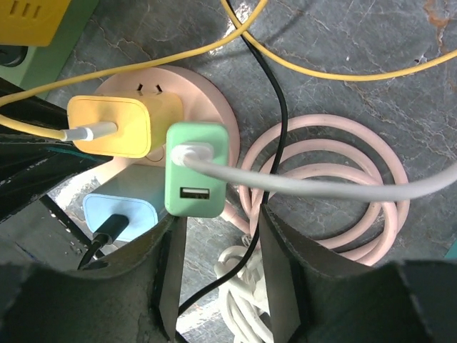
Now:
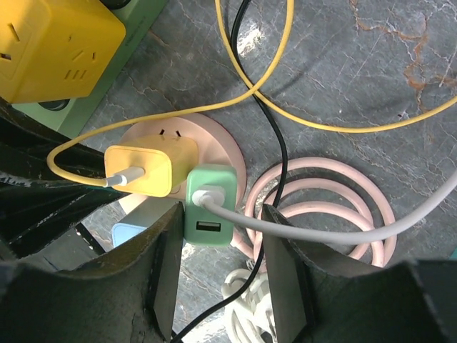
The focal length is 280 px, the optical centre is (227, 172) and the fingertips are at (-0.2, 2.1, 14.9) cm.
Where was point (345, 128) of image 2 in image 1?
[353, 76]
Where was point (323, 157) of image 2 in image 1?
[328, 114]
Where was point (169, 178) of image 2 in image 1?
[147, 133]
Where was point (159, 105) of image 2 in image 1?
[137, 60]
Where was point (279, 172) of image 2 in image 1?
[278, 133]
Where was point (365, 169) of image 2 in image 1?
[376, 127]
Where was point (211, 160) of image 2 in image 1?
[199, 119]
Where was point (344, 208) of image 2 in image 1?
[353, 170]
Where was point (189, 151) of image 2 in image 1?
[172, 106]
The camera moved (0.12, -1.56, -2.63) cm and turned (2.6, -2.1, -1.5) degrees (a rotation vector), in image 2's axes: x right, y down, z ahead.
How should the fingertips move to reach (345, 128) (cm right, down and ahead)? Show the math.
Match in image 1: (353, 76)
Lens distortion: small
With the camera's turn undone = (353, 76) rotated by (-2.6, 2.1, 1.5) degrees = (366, 92)
Shift in y = 92 - 128 = -36 px
Pixels from centre = 92 - 172 = -80 px
Depth = (focal length * move down - pixels from centre * move ahead) / shift = (280 * (-1.56) - (-80) * (-2.63)) / (-36) = (-436.8 - 210.4) / (-36) = -647.2 / (-36) = 18.0 cm
Right of the camera = (x - centre x) * depth / focal length = (345 - 227) * 18.0 / 280 = 7.6 cm
Down from the camera = (y - centre y) * depth / focal length = (128 - 172) * 18.0 / 280 = -2.8 cm
From the fingertips = (right, down, depth) - fingertips = (7.6, -2.8, 18.0) - (-0.2, 2.1, 14.9) = (7.8, -4.9, 3.1) cm
Between the fingers? no
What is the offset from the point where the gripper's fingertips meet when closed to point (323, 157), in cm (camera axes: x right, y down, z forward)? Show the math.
Match in image 1: (328, 114)
Lens distortion: small
With the camera's turn undone = (328, 114) rotated by (-2.6, 2.1, 1.5) degrees = (340, 129)
Shift in y = 129 - 157 = -28 px
Pixels from centre = 129 - 172 = -43 px
Depth = (focal length * move down - pixels from centre * move ahead) / shift = (280 * (-1.56) - (-43) * (-2.63)) / (-28) = (-436.8 - 113.09) / (-28) = -549.89 / (-28) = 19.6 cm
Right of the camera = (x - centre x) * depth / focal length = (323 - 227) * 19.6 / 280 = 6.7 cm
Down from the camera = (y - centre y) * depth / focal length = (157 - 172) * 19.6 / 280 = -1.1 cm
From the fingertips = (right, down, depth) - fingertips = (6.7, -1.1, 19.6) - (-0.2, 2.1, 14.9) = (6.9, -3.2, 4.7) cm
Between the fingers? no
